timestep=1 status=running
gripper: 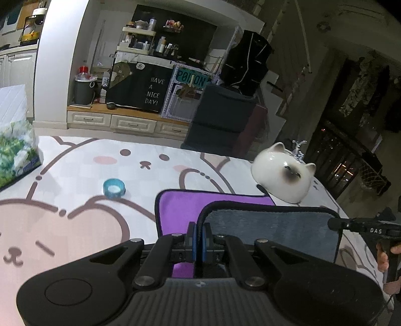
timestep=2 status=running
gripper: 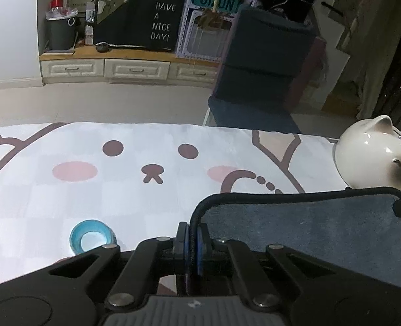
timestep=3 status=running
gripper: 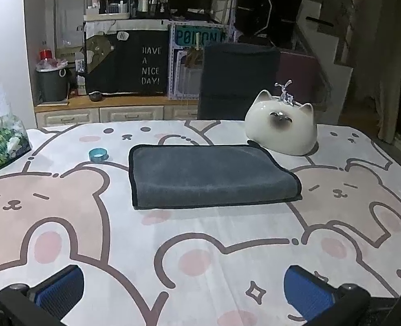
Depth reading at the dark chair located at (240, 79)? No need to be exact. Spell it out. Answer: one hundred thirty-nine centimetres
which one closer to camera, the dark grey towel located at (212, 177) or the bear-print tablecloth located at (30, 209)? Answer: the bear-print tablecloth
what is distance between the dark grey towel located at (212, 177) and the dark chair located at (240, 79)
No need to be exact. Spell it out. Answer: ninety-five centimetres
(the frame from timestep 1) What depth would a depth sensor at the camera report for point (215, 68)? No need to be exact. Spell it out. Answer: one hundred sixty-seven centimetres
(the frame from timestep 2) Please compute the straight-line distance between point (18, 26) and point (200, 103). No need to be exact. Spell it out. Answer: one hundred forty-nine centimetres
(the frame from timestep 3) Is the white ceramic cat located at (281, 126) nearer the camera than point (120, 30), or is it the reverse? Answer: the white ceramic cat located at (281, 126)
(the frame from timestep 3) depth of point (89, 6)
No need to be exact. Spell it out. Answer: one hundred ninety centimetres
